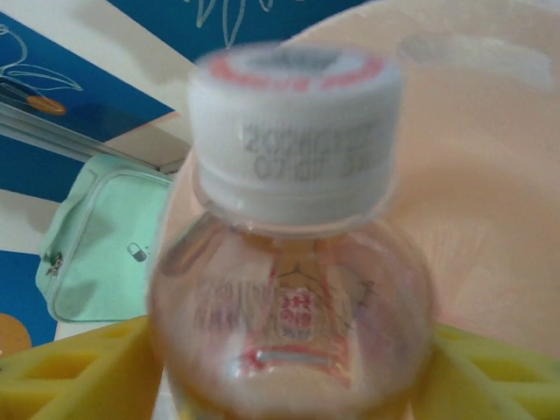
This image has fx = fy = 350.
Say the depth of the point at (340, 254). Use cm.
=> Depth: 8.2 cm.
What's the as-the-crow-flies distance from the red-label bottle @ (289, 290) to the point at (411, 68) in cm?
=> Best guess: 19.2 cm.
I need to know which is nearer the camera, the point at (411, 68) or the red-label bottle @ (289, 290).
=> Looks like the red-label bottle @ (289, 290).
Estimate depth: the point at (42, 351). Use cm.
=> The depth is 7.0 cm.
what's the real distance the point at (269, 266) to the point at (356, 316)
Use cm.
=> 2.3 cm
